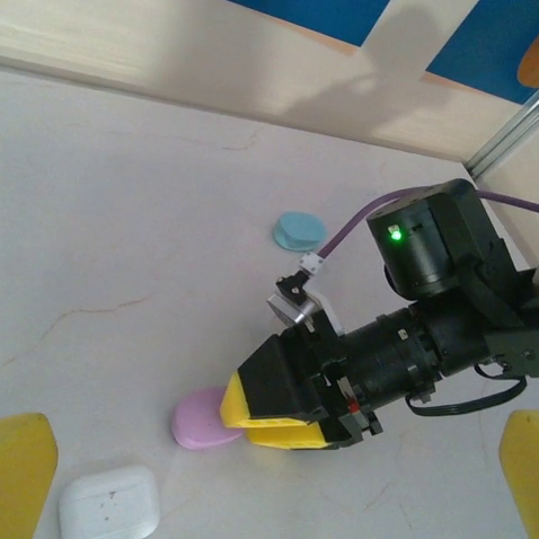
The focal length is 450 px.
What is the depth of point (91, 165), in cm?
44.5
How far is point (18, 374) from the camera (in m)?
0.308
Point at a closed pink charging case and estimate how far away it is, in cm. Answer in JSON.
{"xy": [199, 418], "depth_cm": 32.0}
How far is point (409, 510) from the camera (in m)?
0.379
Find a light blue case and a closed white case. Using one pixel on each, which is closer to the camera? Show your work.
Light blue case: pixel (301, 231), depth ≈ 49.1 cm
Closed white case: pixel (108, 507), depth ≈ 27.0 cm
Depths: 27.0 < 49.1
Answer: closed white case
